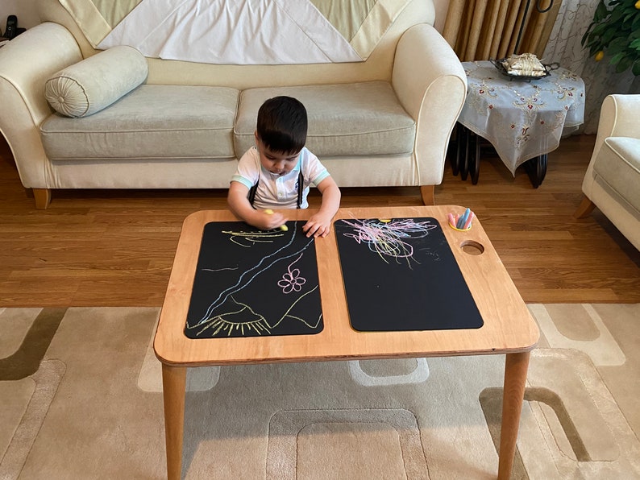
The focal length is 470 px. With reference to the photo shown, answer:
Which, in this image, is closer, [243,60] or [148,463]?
[148,463]

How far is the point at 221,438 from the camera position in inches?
50.3

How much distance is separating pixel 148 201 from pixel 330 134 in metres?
0.95

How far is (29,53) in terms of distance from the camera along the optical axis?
198cm

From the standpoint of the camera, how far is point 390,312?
3.40ft

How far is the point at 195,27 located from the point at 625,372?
90.1 inches

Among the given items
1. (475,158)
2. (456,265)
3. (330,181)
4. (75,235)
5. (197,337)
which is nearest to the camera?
(197,337)

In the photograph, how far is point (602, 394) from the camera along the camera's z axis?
1.40 m

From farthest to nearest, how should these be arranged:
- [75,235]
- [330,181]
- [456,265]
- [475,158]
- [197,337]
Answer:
1. [475,158]
2. [75,235]
3. [330,181]
4. [456,265]
5. [197,337]

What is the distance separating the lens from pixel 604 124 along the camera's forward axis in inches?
77.2

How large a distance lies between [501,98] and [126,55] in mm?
1727

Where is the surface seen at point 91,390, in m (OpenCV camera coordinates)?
(-0.67, 0.44, 1.39)

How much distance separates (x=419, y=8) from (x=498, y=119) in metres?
0.73

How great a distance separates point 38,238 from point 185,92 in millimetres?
917

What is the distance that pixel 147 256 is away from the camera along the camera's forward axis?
192 cm

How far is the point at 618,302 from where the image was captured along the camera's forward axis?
173 centimetres

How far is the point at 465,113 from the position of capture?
2.21 m

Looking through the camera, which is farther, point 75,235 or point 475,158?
point 475,158

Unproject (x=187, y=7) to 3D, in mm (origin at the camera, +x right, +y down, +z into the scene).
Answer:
(-648, -1137, 2312)

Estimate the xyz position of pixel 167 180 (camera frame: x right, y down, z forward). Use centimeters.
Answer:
(-69, -27, 213)

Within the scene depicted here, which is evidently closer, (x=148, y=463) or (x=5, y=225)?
(x=148, y=463)

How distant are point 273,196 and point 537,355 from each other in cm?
98

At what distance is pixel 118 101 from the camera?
6.87 feet
